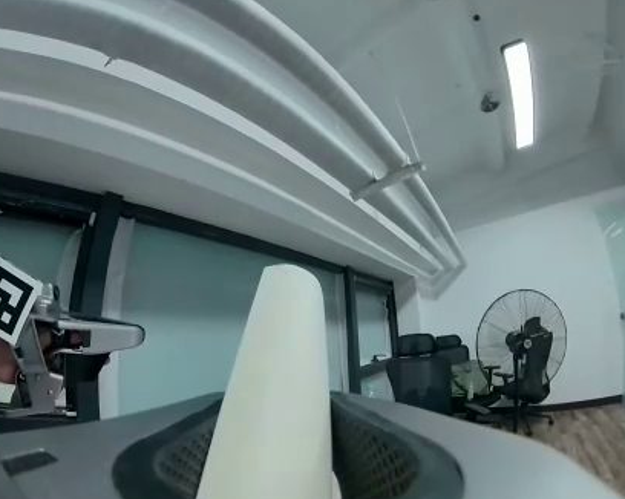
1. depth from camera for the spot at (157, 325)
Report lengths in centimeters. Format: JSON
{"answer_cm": 82.1}
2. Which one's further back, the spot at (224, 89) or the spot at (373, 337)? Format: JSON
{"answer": "spot at (373, 337)"}
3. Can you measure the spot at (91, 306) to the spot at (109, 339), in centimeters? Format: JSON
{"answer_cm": 67.9}
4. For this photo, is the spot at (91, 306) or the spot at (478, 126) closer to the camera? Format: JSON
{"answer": "spot at (91, 306)"}
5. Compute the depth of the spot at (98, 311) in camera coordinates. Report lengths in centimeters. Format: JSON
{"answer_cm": 59.9}
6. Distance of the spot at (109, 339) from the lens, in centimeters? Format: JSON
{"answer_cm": 18.6}
